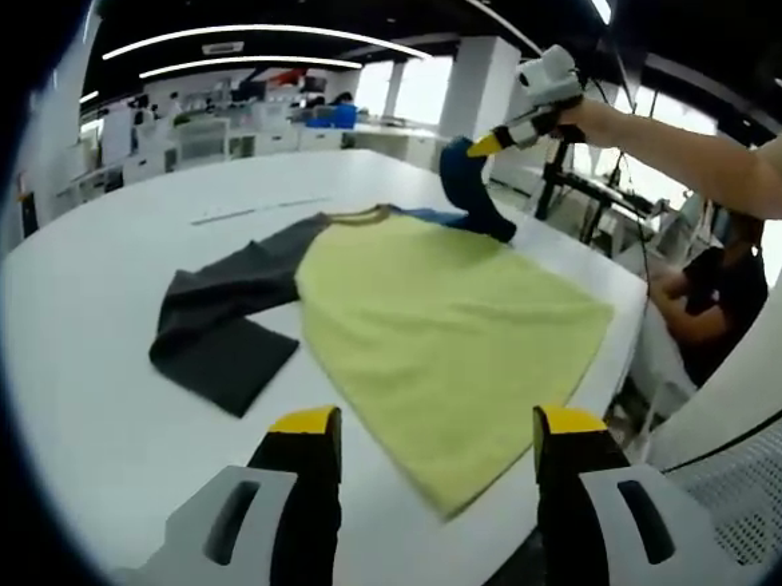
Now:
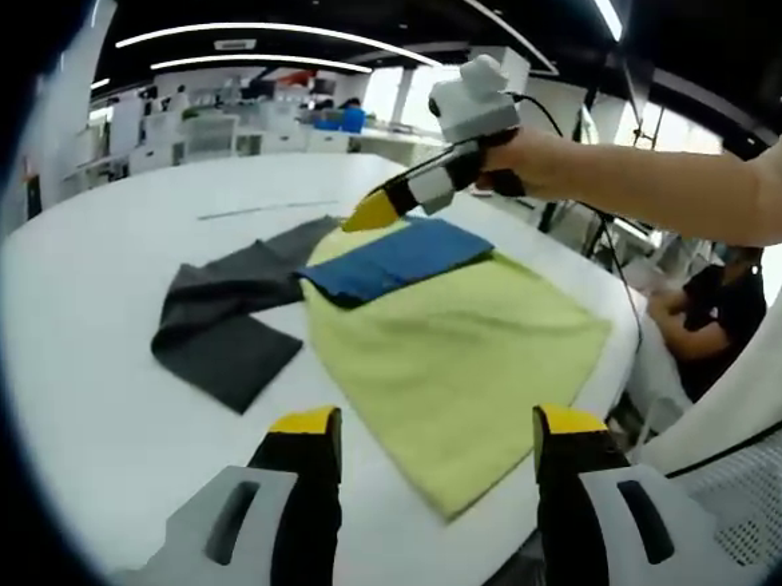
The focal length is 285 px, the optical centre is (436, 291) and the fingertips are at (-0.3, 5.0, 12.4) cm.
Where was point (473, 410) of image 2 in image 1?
[472, 403]
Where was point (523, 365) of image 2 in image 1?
[522, 356]
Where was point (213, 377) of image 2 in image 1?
[211, 382]
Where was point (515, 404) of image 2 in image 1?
[514, 396]
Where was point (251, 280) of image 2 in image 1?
[247, 281]
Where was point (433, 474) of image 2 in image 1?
[432, 471]
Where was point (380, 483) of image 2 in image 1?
[379, 482]
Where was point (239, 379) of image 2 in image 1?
[237, 382]
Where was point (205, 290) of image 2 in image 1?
[200, 295]
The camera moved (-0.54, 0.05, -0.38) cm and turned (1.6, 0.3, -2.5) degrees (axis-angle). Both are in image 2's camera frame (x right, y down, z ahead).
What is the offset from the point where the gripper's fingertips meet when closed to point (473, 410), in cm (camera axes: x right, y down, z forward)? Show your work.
Match in image 1: (472, 403)
Lens distortion: small
With the camera's turn undone = (472, 403) rotated by (-1.6, -0.3, 2.5) degrees = (466, 414)
Parallax in x = 466 - 473 = -7 px, too small to triangulate
Depth ≈ 20.7 cm
Right of the camera ≈ 2.9 cm
Down from the camera ≈ 9.2 cm
Offset = (right, down, depth) - fingertips = (2.9, 9.2, 20.7) - (-0.3, 5.0, 12.4) = (3.2, 4.2, 8.3) cm
Is that point where the fingertips would close? no
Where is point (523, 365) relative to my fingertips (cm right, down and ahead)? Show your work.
Match in image 1: (522, 356)
Lens distortion: small
With the camera's turn undone = (522, 356) rotated by (-1.6, -0.3, 2.5) degrees = (518, 368)
Parallax in x = 518 - 523 = -5 px, too small to triangulate
Depth ≈ 26.1 cm
Right of the camera ≈ 8.4 cm
Down from the camera ≈ 7.2 cm
Offset = (right, down, depth) - fingertips = (8.4, 7.2, 26.1) - (-0.3, 5.0, 12.4) = (8.7, 2.2, 13.7) cm
Is that point where the fingertips would close? no
